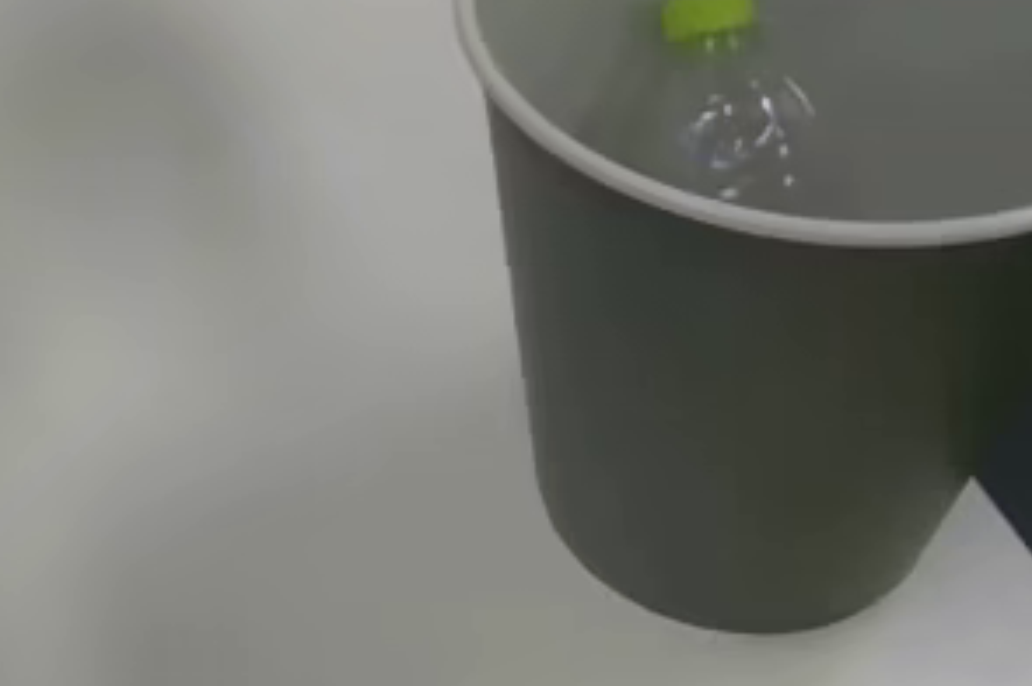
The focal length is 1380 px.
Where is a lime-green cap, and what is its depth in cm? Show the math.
Position in the image: (708, 12)
Edge pixels: (662, 24), (755, 3)
Size in the image = sqrt((755 - 662)^2 + (24 - 3)^2) = 95 px
Real size: about 3.1 cm
Depth = focal length * real size / size in the image = 1380 * 3.1 / 95 = 45.0 cm
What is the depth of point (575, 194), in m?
0.357
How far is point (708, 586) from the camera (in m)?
0.483
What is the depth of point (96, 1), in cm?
82.3
